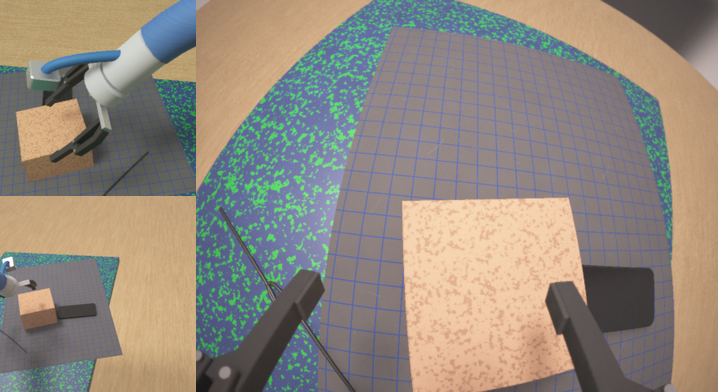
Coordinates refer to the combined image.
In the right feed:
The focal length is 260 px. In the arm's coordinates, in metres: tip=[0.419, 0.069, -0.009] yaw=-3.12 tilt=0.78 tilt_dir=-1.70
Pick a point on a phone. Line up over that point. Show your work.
Phone: at (620, 297)
Where the gripper would land if lowered straight down: (426, 294)
Gap right in the picture: about 0.197 m
Gap up in the picture: about -0.009 m
Picture right, in the arm's axes = (cos(yaw), sin(yaw)) = (cos(-3.12), sin(-3.12)) = (-1.000, -0.022)
Picture up, in the arm's axes = (-sin(yaw), cos(yaw)) = (0.022, -1.000)
Move = gap right * picture right + gap up * picture up = 0.197 * (-1.000, -0.022) + (-0.009) * (0.022, -1.000) = (-0.197, 0.005) m
Target = tip + move = (0.419, 0.069) + (-0.197, 0.005) = (0.222, 0.074) m
Distance to move = sqrt((-0.197)^2 + 0.005^2) = 0.197 m
Lined up already (within 0.02 m)? 0.197 >= 0.02, so no
